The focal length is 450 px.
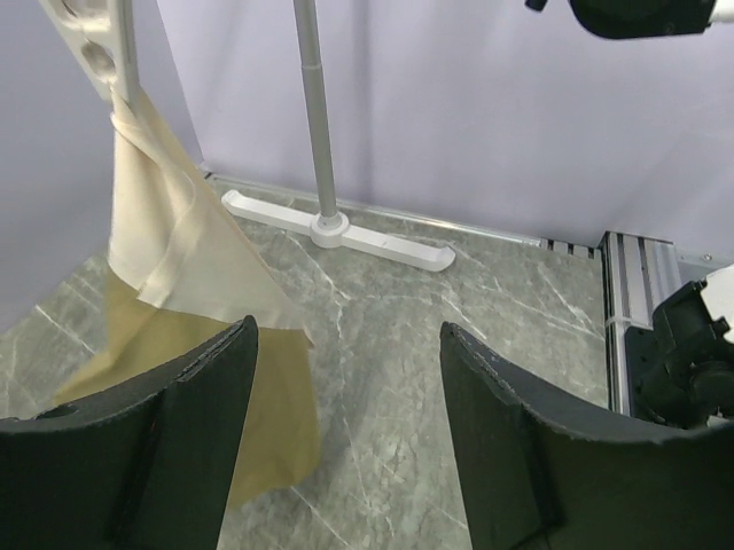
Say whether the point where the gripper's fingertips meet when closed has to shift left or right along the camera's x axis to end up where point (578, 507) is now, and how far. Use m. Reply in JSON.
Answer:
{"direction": "right", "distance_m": 0.034}

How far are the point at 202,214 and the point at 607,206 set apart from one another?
62.9 centimetres

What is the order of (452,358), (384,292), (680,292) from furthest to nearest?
(384,292), (680,292), (452,358)

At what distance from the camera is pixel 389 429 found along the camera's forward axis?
463 millimetres

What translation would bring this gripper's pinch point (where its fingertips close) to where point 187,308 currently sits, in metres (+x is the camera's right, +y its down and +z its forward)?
(-0.079, -0.003, 0.065)

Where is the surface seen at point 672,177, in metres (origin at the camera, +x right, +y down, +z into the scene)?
(0.413, -0.136, 0.596)

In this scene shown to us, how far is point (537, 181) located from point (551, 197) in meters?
0.034

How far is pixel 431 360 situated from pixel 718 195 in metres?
0.452

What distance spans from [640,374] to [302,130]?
0.588 m

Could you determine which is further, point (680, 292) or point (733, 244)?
point (733, 244)

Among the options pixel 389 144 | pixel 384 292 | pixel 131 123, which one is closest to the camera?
pixel 131 123

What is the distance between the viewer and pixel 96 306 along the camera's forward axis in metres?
0.582

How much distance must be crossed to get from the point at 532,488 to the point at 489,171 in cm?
65.4

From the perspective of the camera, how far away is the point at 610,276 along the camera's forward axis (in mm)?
615

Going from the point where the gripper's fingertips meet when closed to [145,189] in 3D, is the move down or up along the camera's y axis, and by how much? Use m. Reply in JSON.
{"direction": "up", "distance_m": 0.053}

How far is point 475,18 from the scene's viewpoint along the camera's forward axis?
542 mm

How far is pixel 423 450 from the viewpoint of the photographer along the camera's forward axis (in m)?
0.446

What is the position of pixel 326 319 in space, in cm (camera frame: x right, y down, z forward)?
(-4.9, 5.2, 56.6)

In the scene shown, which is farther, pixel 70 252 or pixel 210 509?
pixel 70 252

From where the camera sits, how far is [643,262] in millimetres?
633

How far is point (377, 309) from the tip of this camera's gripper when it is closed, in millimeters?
427

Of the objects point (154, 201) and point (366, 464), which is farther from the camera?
point (366, 464)

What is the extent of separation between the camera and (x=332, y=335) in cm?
54.8

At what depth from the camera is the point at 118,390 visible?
0.089 meters

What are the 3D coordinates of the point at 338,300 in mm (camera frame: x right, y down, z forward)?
(-35, 30, 586)

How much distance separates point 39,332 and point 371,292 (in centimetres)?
41.8

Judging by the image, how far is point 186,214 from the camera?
19.2cm
